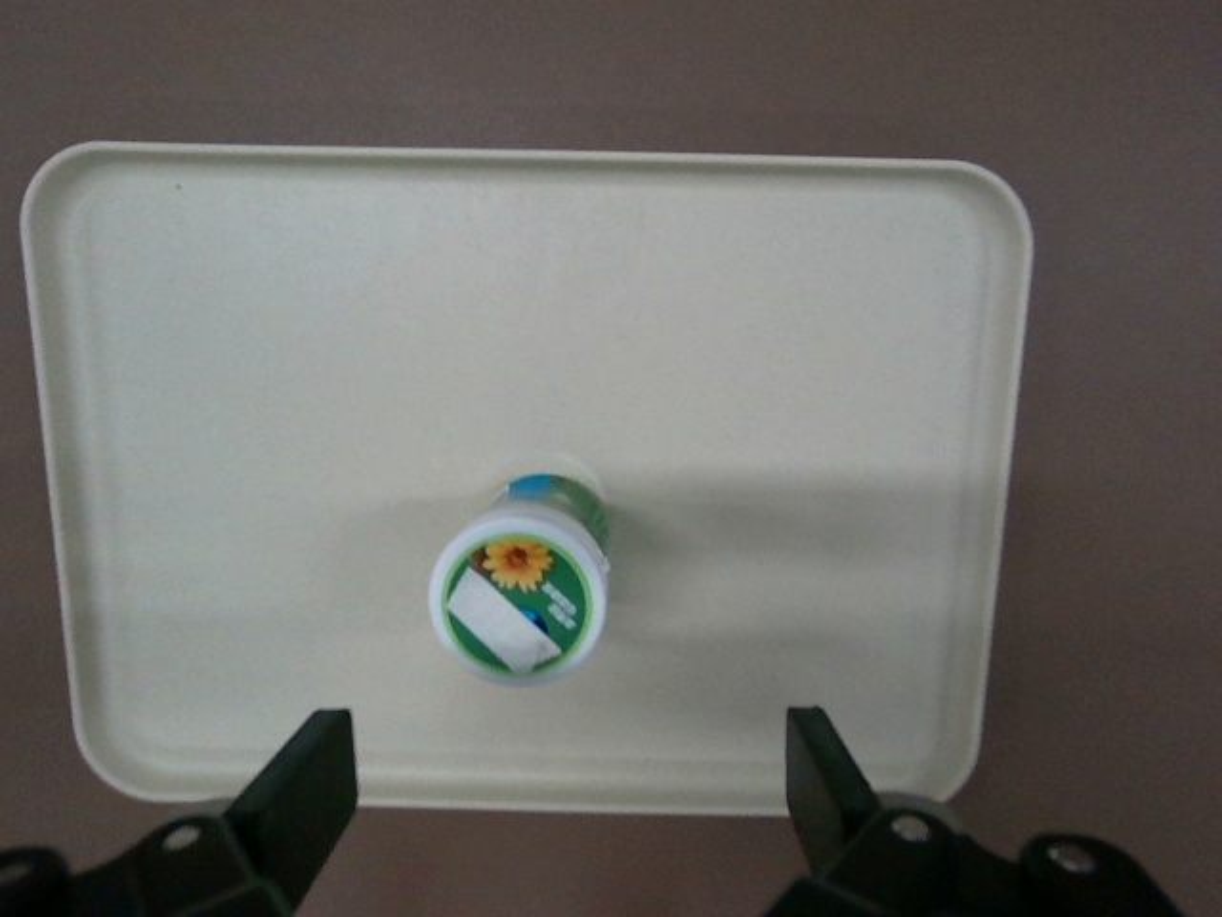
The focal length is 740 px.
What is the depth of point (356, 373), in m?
0.296
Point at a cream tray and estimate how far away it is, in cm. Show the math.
Location: (251, 344)
Endpoints: (48, 471), (1007, 492)
Size in pixels = sqrt((1007 - 48)**2 + (492 - 471)**2) = 959 px
Real size ~ 39.1 cm
Depth = focal length * real size / size in pixels = 740 * 39.1 / 959 = 30.2 cm
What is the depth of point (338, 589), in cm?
31.0
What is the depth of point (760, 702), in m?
0.317
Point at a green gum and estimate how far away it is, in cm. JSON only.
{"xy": [520, 595], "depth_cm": 22.0}
